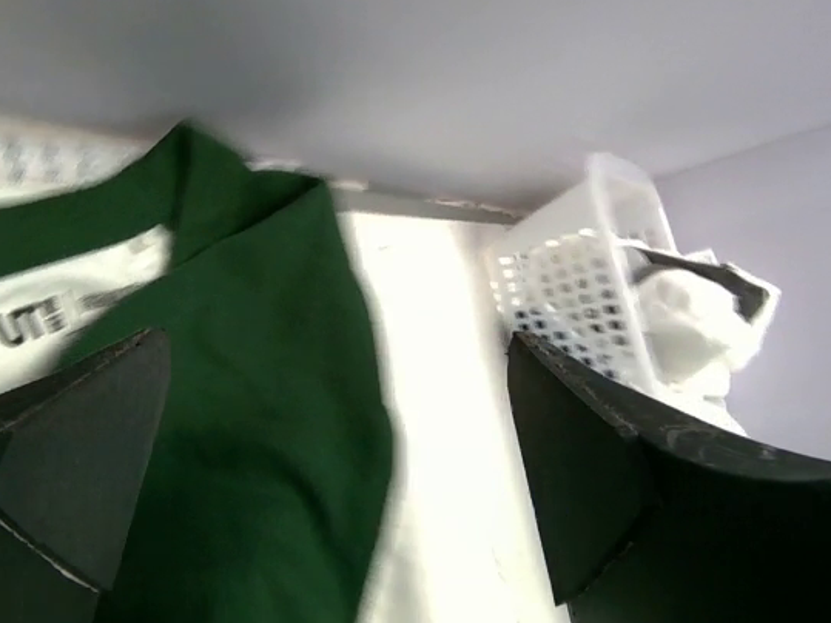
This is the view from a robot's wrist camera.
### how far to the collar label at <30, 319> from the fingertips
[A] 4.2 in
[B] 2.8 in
A

